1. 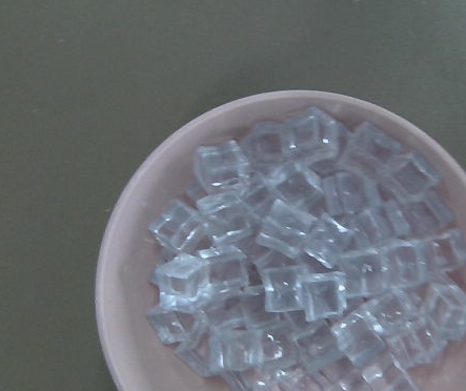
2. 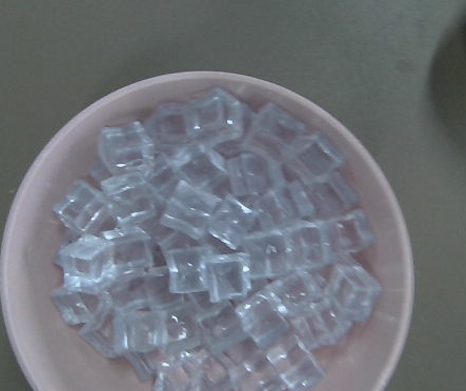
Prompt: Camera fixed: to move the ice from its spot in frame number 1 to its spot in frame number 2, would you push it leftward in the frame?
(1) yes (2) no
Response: (1) yes

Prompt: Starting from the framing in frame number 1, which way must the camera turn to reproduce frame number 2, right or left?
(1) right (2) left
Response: (1) right

